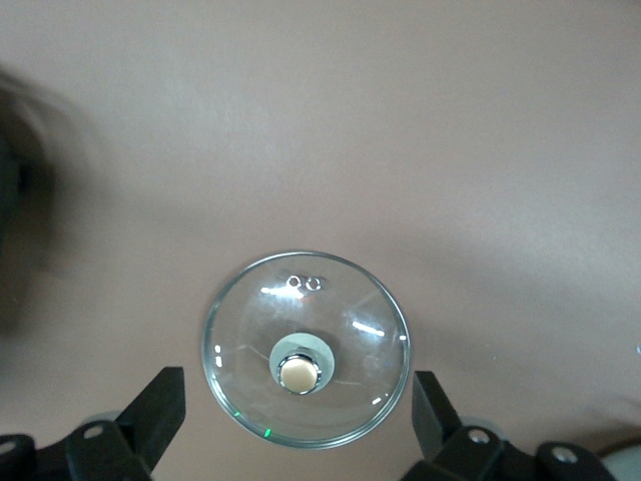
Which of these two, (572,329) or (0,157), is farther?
(572,329)

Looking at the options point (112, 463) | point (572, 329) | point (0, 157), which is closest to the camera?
point (112, 463)

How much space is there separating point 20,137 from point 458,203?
490mm

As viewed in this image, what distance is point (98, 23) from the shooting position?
1.339 ft

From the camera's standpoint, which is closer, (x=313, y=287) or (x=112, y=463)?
(x=112, y=463)

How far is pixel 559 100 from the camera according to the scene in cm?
40.5

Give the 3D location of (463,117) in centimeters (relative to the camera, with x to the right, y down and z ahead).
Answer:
(14.8, -13.5, 41.0)

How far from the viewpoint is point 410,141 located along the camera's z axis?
41.6cm

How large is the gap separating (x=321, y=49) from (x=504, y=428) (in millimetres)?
480

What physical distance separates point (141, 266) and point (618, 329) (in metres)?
0.551

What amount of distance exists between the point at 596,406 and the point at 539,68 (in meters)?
0.388

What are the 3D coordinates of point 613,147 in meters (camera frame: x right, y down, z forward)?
(0.309, -0.103, 0.410)

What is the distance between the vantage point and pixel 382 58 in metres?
0.404

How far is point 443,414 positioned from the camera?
11.7cm

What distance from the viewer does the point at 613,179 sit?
0.415 metres

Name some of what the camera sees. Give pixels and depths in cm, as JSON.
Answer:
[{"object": "lid", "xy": [351, 311], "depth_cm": 44.5}]

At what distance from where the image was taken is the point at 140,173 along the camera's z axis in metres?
0.431

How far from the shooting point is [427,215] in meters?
0.427
